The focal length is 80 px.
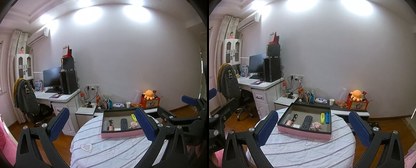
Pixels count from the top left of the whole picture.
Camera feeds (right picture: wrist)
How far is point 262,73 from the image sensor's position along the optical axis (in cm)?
144.4

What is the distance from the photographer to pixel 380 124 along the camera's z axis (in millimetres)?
1169

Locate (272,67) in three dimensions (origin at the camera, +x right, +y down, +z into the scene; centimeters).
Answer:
(-59.0, -24.9, 113.0)

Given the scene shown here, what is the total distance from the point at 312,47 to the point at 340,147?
4.243 ft

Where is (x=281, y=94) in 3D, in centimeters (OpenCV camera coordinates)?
(-54.0, 18.5, 140.4)

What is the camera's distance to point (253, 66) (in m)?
1.361

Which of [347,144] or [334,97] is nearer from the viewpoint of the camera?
[347,144]

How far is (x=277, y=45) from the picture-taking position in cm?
116.2

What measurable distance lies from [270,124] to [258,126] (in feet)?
0.058

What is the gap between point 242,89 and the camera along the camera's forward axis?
1.113 metres

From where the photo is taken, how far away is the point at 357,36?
105.4 centimetres

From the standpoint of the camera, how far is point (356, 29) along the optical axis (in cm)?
102.7

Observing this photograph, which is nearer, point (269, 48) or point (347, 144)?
point (347, 144)

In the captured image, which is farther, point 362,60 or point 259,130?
point 362,60

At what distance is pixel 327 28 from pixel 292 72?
0.942 meters

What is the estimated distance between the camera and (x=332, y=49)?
119.6cm

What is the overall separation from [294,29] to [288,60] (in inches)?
22.22
